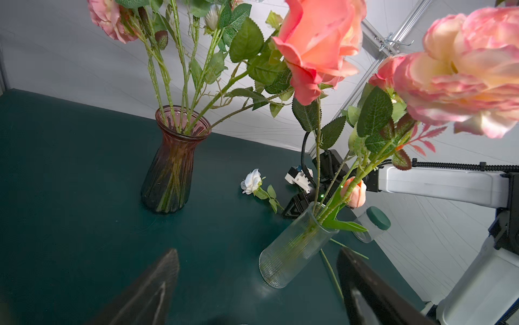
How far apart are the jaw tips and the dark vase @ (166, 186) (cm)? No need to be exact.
34
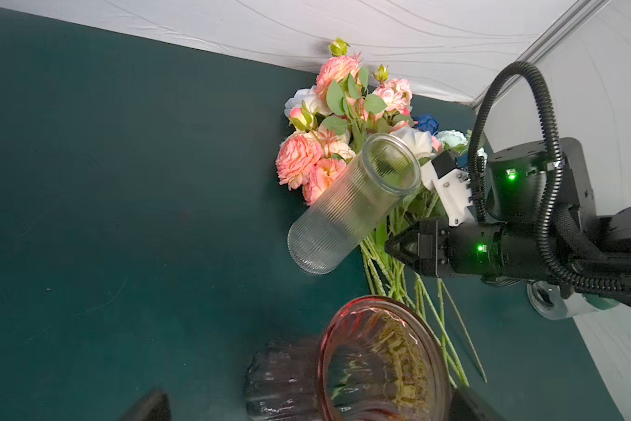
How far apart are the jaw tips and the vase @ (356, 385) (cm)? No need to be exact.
15
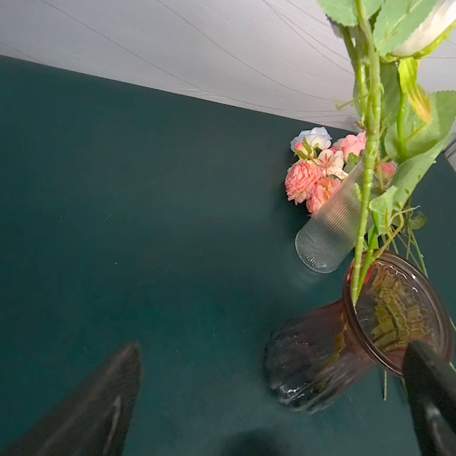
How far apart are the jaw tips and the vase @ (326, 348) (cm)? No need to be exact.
20
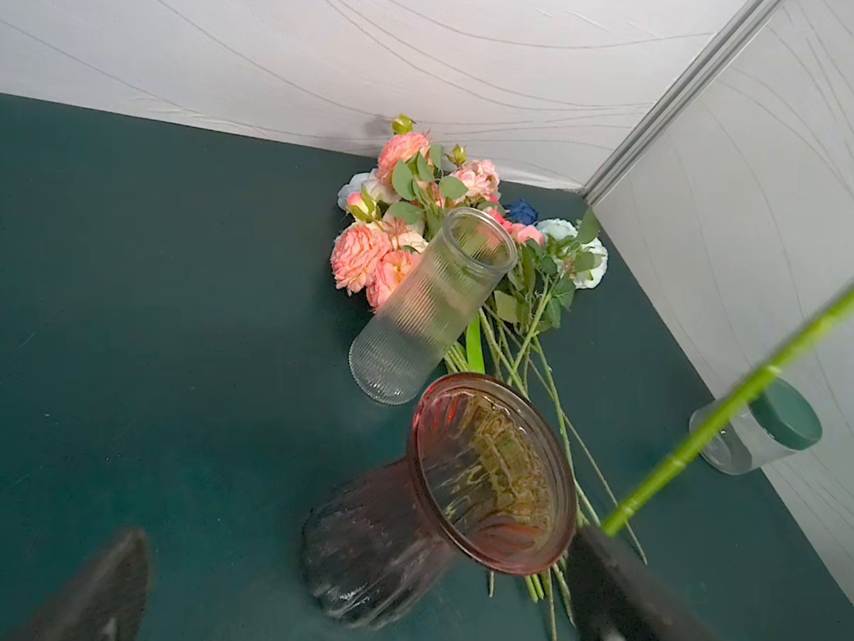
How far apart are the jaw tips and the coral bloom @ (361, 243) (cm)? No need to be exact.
43
